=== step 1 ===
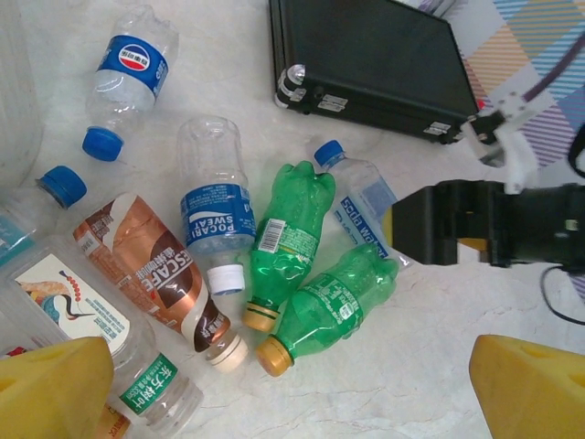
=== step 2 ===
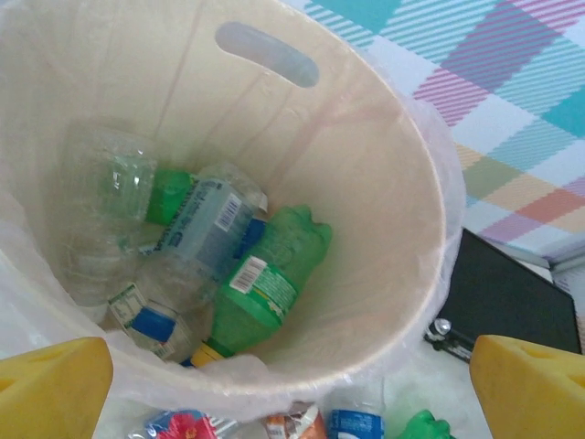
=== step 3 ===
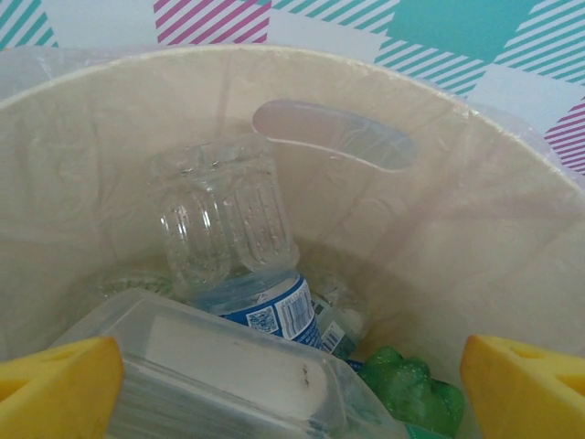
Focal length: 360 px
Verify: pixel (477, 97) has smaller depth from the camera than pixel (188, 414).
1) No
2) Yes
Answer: 1
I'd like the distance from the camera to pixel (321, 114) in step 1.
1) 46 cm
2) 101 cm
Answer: 1
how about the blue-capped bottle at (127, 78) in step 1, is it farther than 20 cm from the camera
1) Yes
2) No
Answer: 1
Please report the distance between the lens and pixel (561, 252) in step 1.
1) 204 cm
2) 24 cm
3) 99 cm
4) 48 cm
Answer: 2
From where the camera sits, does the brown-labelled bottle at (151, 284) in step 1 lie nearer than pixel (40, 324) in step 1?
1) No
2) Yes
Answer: 1
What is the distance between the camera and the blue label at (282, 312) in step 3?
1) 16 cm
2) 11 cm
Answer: 1
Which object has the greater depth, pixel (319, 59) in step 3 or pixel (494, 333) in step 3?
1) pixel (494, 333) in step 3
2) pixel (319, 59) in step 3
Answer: 1
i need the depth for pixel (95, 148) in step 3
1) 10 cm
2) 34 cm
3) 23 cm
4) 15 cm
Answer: 4
